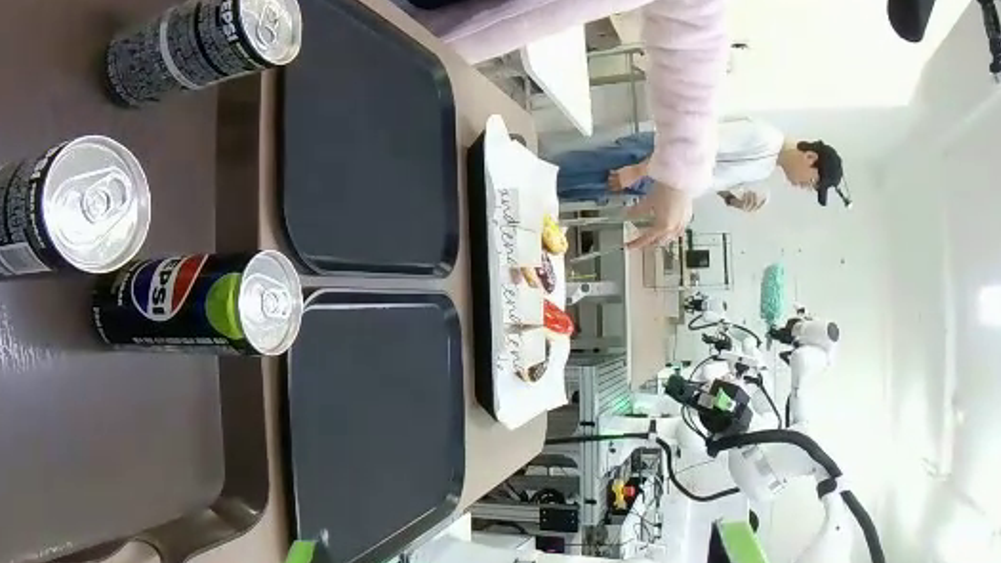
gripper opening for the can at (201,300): 4.4 cm.
